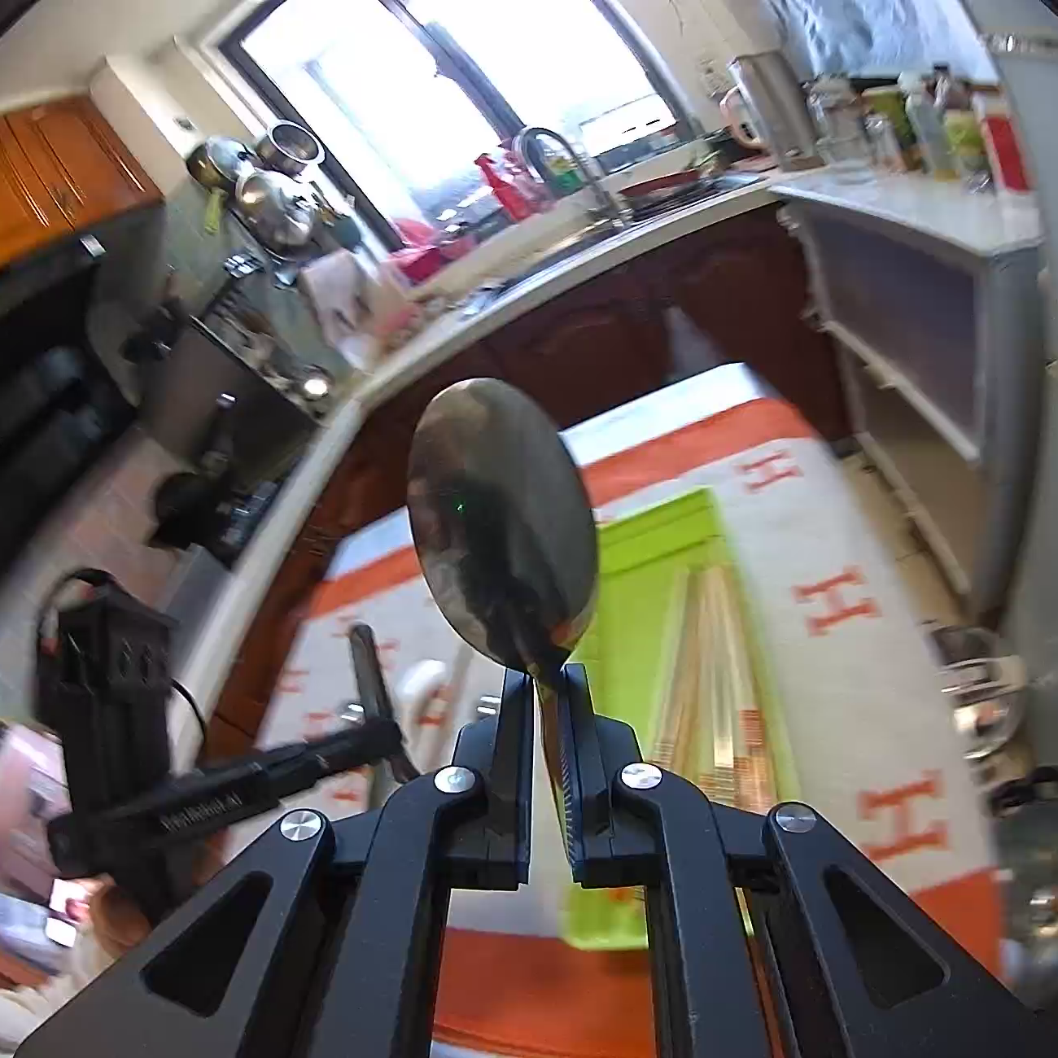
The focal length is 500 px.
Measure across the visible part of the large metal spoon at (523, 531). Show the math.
Actual size ≈ 3.7 cm
Endpoints: (418, 559), (592, 513)
Size in the image = √((592 - 418)² + (559 - 513)²) = 180 px
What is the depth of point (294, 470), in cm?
100.8
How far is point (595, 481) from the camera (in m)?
0.530
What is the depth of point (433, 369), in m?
1.088
